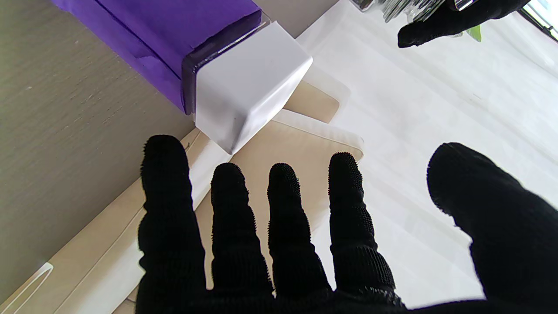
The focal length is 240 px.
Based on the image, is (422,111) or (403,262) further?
(422,111)

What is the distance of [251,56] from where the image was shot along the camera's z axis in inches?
4.51

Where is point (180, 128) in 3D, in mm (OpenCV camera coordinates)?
(-186, -47, 426)

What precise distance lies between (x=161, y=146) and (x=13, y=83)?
0.476 ft

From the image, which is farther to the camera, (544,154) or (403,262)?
(544,154)

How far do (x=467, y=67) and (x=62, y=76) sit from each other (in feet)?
2.589

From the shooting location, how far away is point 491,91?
1.970ft

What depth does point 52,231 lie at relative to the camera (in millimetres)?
324

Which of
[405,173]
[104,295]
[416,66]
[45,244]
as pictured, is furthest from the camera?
[416,66]

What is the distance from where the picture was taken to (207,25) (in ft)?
0.366

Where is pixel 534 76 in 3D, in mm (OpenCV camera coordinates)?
(685, -214, 639)

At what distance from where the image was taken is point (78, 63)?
176mm

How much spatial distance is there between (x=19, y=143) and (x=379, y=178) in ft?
1.632

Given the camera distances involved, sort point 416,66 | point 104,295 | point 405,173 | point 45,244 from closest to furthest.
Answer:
point 45,244 → point 104,295 → point 405,173 → point 416,66

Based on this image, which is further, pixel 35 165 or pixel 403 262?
pixel 403 262

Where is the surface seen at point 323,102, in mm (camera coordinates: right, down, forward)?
(84, -112, 513)

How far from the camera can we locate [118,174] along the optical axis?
0.366 meters

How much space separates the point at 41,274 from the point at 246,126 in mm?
502

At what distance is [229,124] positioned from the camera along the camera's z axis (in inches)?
4.69

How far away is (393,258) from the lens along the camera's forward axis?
432mm

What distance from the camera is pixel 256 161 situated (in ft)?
1.496

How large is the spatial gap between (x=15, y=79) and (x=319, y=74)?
478 millimetres

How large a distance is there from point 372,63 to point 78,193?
607 mm
